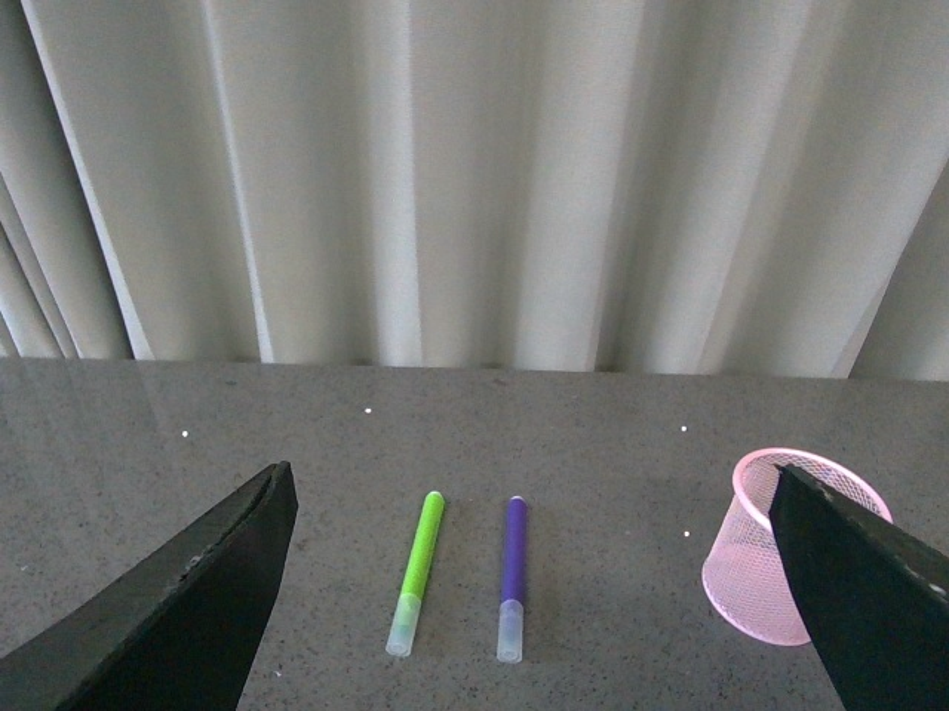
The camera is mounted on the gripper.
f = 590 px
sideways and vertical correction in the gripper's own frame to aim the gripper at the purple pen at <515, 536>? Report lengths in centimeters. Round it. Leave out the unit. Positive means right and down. [2, 26]
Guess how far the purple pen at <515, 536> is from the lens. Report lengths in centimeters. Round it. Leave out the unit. 44
